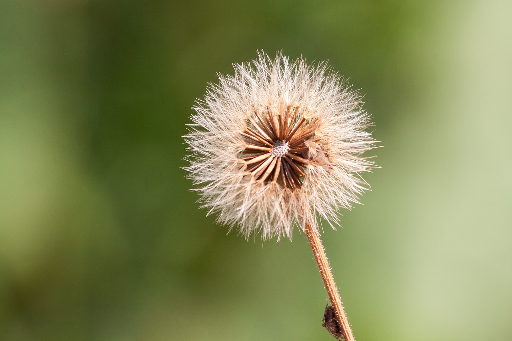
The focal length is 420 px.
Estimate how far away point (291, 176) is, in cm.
5.0
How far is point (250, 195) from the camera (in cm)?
5.2
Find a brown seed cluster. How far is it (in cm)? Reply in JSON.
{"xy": [278, 145], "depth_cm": 5.0}
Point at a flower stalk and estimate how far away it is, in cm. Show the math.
Pixel: (327, 278)
Edge pixels: (307, 219), (349, 340)
Span in pixels = √((349 − 307)² + (340 − 219)²) = 128 px
Physical span ≈ 1.4 cm
Distance = focal length × physical span ÷ span in pixels = 420 × 1.4 ÷ 128 = 4.6 cm
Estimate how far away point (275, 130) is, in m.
0.05
